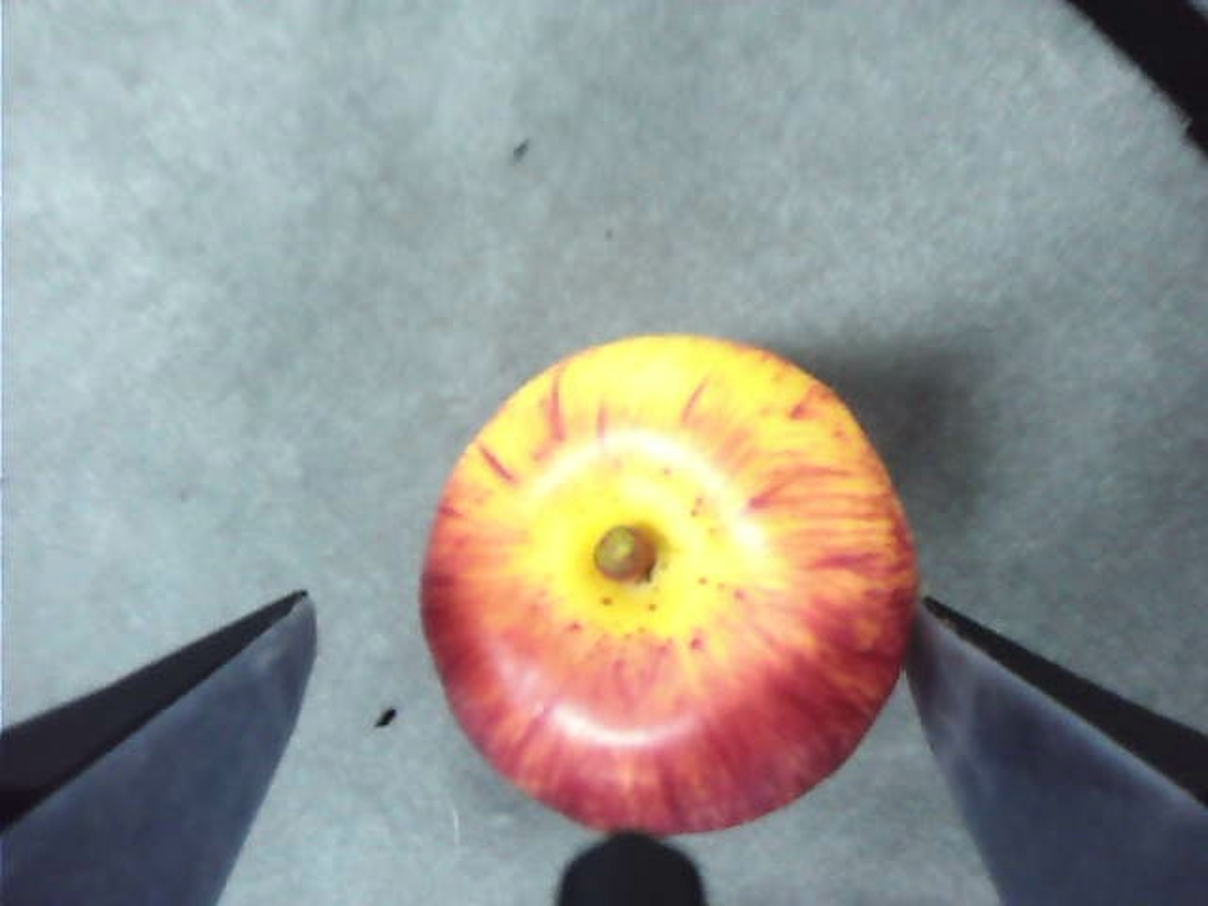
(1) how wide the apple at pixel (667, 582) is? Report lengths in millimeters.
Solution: 62 mm
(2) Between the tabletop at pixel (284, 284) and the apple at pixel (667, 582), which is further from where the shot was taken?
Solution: the tabletop
